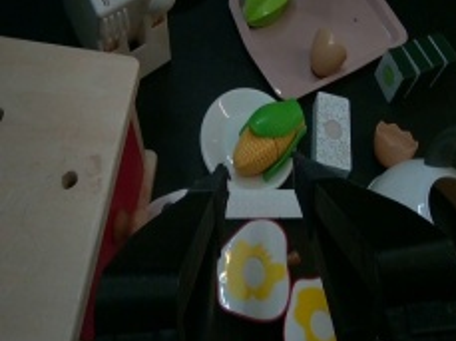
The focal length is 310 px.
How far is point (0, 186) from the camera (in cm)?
17.8
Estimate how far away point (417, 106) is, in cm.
40.4
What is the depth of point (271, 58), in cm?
40.5
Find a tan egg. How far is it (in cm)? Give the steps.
Position in the image: (327, 54)
Edge pixels: (311, 52), (345, 52)
Apparent span = 345 - 311 = 34 px
Actual span ~ 4.1 cm
Distance from the camera = focal length * actual span / apparent span = 310 * 4.1 / 34 = 37.4 cm
